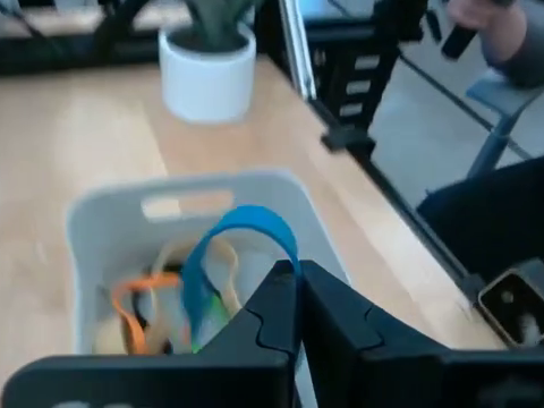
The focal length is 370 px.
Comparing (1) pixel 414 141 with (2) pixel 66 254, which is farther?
(1) pixel 414 141

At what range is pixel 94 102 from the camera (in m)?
0.384

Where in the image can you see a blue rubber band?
[231, 240]

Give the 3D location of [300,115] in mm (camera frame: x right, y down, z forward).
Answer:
(32, -101, 420)

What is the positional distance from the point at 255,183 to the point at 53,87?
0.299m

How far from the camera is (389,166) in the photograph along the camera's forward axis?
1.652 m

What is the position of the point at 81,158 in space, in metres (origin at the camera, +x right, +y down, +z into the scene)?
(-0.175, -0.042, 0.328)

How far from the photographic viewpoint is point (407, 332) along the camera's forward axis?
6.5 cm

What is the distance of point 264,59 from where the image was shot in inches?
19.64

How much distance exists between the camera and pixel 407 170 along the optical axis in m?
1.645

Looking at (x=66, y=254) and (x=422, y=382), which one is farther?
(x=66, y=254)

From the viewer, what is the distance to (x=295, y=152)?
1.230ft

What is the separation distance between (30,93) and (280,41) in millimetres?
297

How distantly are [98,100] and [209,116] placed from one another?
12.4 cm

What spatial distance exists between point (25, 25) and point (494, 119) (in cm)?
221.4

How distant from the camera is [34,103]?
1.215ft

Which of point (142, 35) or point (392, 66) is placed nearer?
point (142, 35)

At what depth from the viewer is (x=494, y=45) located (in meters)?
0.549
